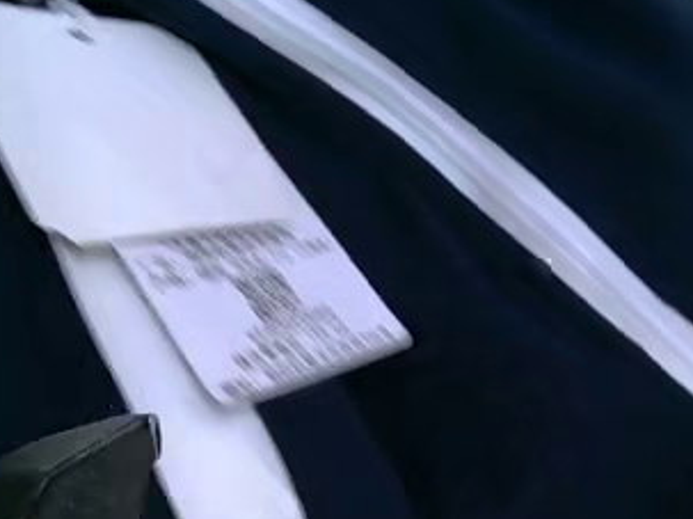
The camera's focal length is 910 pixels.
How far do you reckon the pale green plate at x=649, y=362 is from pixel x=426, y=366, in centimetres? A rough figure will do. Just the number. not in the image
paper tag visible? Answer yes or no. yes
